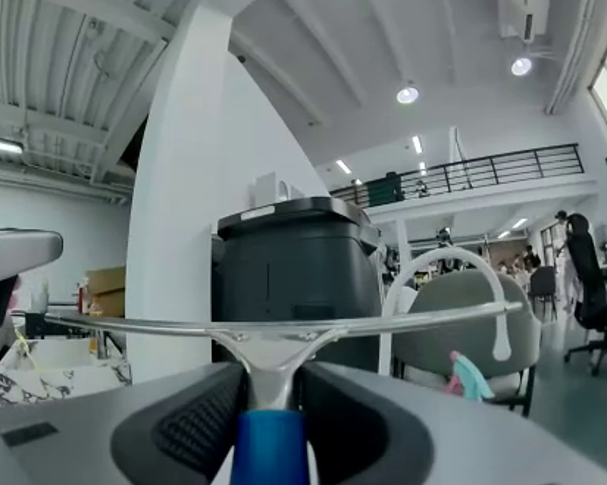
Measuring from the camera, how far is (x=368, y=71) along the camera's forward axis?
4.674 metres

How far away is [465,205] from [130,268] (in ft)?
20.307

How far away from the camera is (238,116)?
2168mm

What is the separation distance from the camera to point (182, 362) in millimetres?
574

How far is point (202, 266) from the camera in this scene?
0.694 metres

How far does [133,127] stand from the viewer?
1.698 m

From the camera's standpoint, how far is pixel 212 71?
2.687 feet

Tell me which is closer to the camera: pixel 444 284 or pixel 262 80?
pixel 444 284

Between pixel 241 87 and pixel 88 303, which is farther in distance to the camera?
pixel 241 87

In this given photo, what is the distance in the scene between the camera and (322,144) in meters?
6.309

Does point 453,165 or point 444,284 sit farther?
point 453,165

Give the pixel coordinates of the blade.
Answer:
[288,328]

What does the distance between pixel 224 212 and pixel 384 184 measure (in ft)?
16.529

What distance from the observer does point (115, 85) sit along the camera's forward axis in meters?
1.370

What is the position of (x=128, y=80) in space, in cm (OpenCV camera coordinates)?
(-147.5, -147.5, 133.8)

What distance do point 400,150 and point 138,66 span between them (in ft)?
19.815

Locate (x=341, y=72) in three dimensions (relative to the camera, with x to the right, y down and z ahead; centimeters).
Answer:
(103.2, -412.0, 471.0)

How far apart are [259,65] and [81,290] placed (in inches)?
227.87
